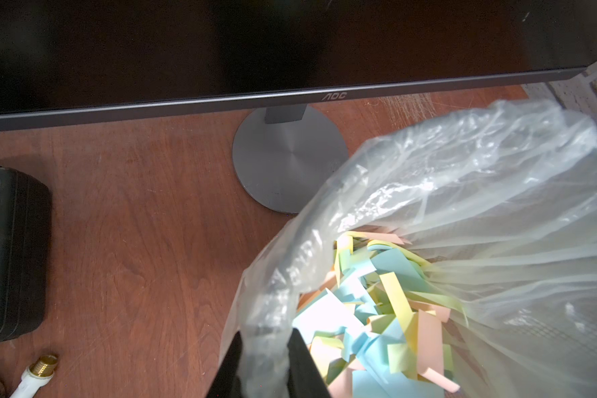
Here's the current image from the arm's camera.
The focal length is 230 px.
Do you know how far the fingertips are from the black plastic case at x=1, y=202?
About 341 millimeters from the black plastic case at x=1, y=202.

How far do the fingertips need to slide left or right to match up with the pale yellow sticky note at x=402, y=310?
Best guess: 104 millimeters to the right.

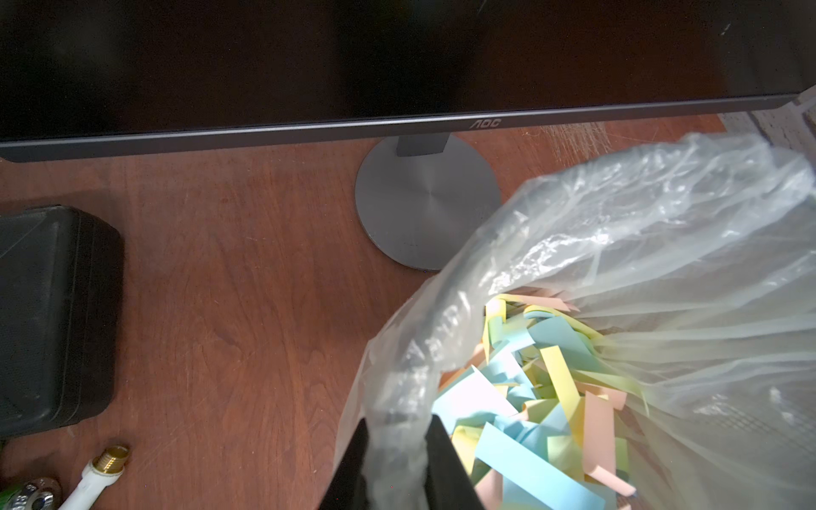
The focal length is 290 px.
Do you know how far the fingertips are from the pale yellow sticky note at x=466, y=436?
About 100 millimeters from the pale yellow sticky note at x=466, y=436.

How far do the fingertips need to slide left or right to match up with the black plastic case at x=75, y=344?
Best guess: 282 millimeters to the left.

